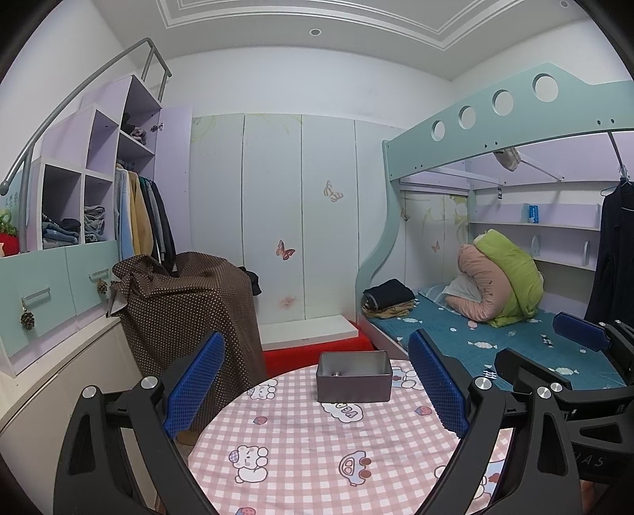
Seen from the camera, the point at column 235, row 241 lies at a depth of 1.56 meters.
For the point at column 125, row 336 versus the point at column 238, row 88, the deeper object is the point at column 238, row 88.
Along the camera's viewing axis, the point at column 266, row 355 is 1.32 meters out.
